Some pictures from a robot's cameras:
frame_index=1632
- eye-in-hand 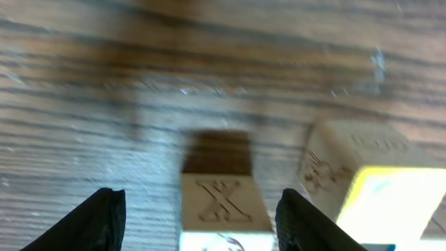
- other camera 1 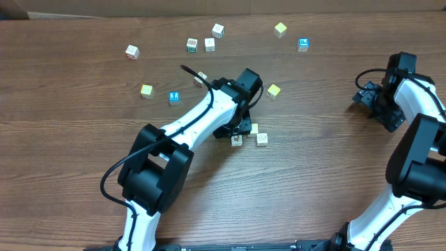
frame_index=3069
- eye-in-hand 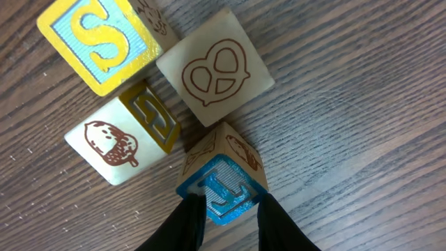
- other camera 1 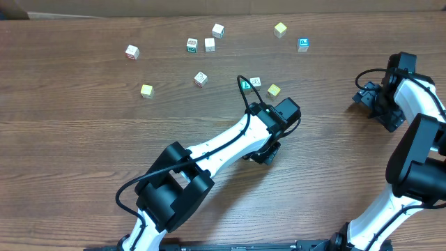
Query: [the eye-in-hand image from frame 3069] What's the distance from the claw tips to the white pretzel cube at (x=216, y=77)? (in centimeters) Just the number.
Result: 5.4
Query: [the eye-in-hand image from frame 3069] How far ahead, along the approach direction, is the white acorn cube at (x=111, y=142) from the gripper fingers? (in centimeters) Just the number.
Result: 0.5
